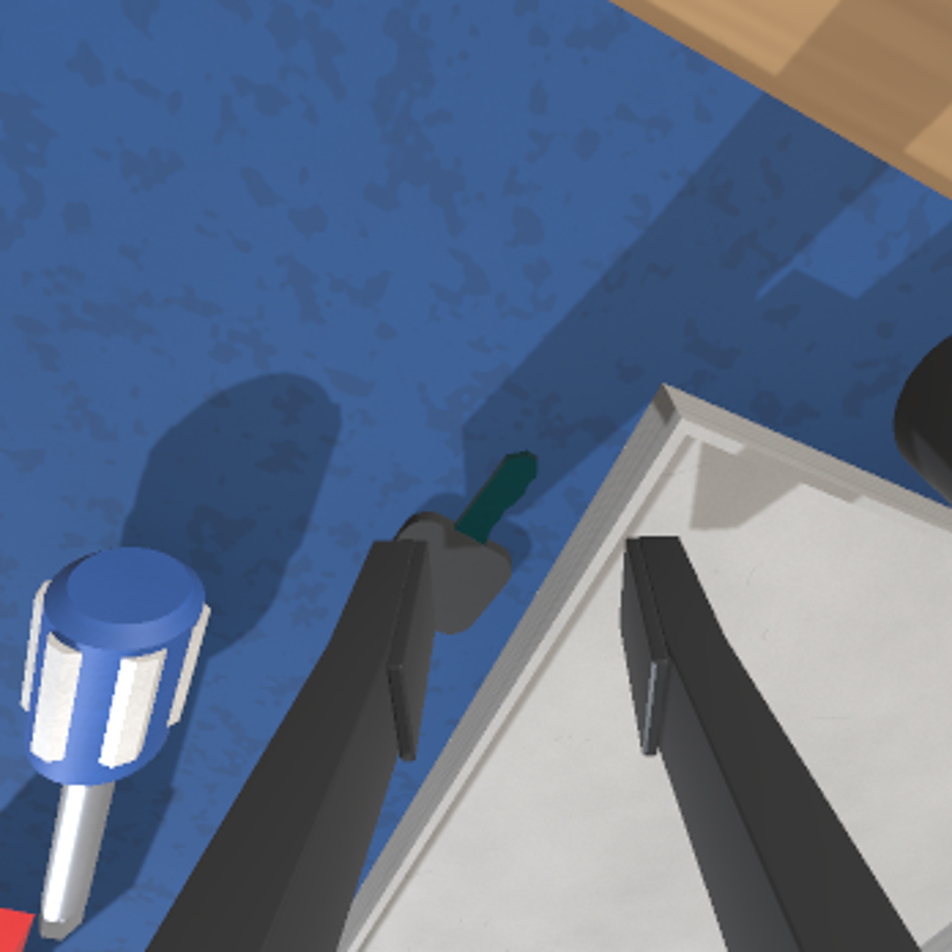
How far does the camera sit from the tray located at (863, 677)?
16.0 centimeters, roughly.
is the screwdriver located at (105, 696) more right than the gripper fingers
Answer yes or no.
No.
wrist cam: the tray located at (863, 677) above or below the jaws' center line, how far
Move 4.1 centimeters down.
